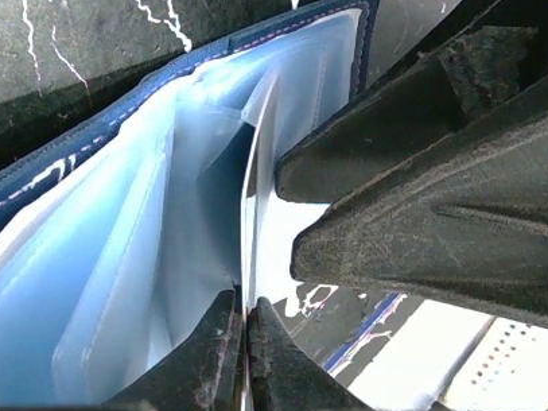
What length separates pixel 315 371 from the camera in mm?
90

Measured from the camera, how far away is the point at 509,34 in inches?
5.97

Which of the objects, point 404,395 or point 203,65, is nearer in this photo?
point 203,65

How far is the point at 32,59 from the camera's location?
10.0 cm

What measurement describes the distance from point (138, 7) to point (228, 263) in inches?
2.72

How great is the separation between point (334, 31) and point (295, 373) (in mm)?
105

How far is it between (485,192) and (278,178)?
60mm

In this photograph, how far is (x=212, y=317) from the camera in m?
0.12

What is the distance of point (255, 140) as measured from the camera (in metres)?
0.14

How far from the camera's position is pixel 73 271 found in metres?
0.12

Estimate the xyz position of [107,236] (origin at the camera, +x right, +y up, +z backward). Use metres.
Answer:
(-0.037, -0.007, -0.126)

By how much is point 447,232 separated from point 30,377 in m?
0.10

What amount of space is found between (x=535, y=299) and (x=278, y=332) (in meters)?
0.06

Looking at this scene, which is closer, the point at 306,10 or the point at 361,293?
the point at 306,10

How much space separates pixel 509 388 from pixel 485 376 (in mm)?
33

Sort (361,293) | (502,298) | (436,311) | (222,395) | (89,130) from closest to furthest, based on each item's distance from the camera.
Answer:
(222,395) < (89,130) < (502,298) < (361,293) < (436,311)

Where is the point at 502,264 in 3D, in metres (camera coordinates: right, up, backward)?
(0.052, -0.014, -0.134)

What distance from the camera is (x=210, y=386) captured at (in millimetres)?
83

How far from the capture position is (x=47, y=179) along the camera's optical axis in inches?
4.27

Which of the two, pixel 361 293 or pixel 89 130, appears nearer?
pixel 89 130

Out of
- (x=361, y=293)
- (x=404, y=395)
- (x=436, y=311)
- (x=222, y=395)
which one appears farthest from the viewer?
(x=404, y=395)

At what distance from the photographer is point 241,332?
0.380ft

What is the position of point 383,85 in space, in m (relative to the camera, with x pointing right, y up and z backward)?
(0.029, 0.032, -0.156)
